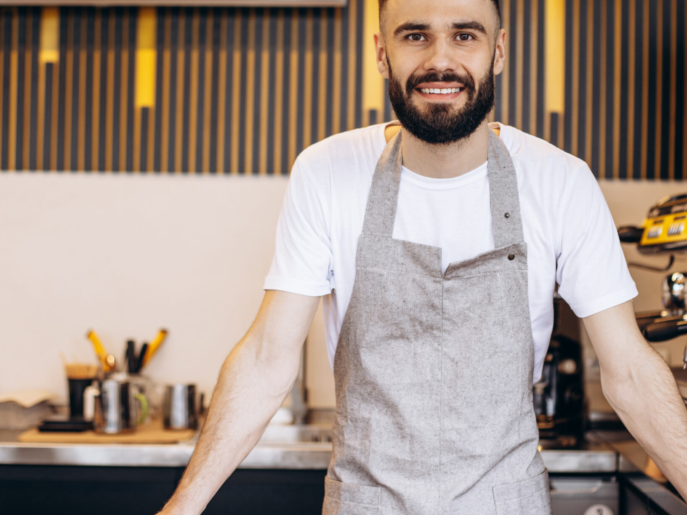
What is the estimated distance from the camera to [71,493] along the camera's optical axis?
6.50 feet

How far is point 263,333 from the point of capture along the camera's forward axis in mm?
1296

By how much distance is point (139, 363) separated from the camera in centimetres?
238

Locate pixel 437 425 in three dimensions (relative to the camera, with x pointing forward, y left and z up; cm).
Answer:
(132, -15, -27)

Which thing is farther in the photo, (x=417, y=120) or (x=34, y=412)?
(x=34, y=412)

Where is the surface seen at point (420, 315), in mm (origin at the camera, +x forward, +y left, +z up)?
(1348, -128, -96)

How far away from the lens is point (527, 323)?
4.51 ft

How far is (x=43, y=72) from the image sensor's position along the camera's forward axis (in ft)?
8.29

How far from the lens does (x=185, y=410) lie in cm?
222

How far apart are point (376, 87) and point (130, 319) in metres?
1.00

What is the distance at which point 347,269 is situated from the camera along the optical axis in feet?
4.54

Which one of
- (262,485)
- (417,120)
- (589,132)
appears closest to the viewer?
(417,120)

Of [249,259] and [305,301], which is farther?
[249,259]

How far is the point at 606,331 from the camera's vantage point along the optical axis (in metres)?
1.29

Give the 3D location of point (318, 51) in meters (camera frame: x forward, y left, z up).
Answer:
(2.45, 0.07, 0.61)

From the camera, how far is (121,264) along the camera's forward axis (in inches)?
97.4

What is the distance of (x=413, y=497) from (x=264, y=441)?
2.87 feet

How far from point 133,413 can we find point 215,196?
0.67 metres

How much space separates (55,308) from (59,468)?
2.05ft

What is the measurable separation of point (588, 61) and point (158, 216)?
136 cm

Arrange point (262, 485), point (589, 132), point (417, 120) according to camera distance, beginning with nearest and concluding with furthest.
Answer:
point (417, 120), point (262, 485), point (589, 132)

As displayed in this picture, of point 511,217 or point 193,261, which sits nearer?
point 511,217

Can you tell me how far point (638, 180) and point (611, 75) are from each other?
0.32 meters
